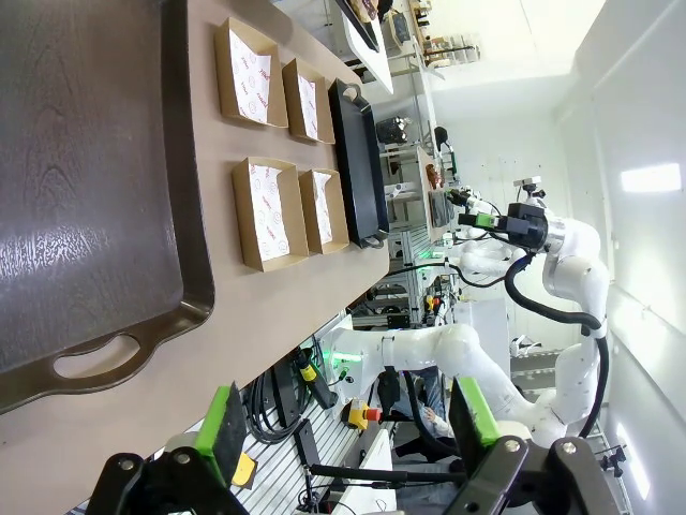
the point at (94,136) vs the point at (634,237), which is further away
the point at (634,237)
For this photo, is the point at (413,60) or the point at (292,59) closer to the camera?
the point at (292,59)
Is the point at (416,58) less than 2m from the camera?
no
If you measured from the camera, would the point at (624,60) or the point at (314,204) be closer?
the point at (314,204)
